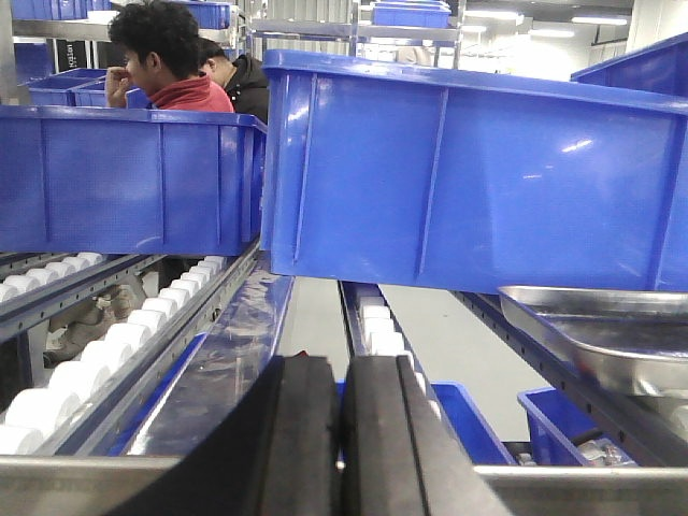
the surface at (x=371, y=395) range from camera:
88 mm
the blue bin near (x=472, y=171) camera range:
421 mm
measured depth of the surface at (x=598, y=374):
284 mm
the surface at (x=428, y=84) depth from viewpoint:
395 mm
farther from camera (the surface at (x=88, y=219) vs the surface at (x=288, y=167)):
the surface at (x=88, y=219)
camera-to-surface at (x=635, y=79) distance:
679 mm
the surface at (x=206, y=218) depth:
676 mm
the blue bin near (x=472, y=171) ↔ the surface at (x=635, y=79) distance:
404 mm
